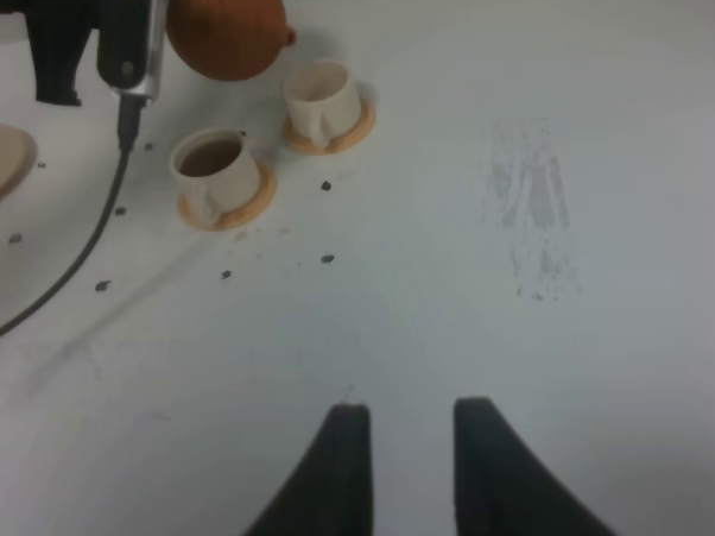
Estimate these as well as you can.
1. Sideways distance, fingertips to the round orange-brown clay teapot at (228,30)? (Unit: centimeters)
Roughly 8 cm left.
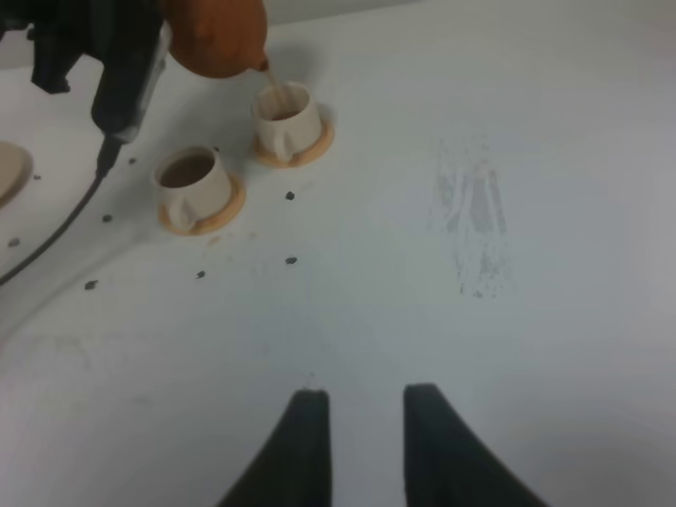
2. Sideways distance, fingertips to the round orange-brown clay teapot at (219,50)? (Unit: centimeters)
Roughly 8 cm left.
